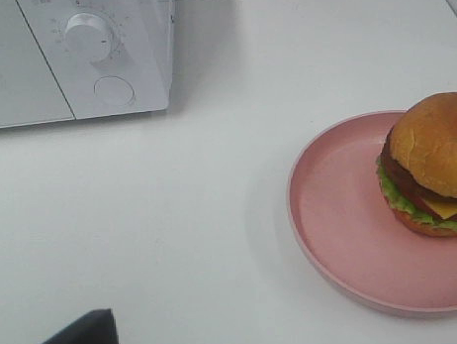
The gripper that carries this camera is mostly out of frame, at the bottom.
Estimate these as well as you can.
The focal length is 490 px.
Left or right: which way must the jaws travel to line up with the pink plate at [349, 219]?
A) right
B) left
A
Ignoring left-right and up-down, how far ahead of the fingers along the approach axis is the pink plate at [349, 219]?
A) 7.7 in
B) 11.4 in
B
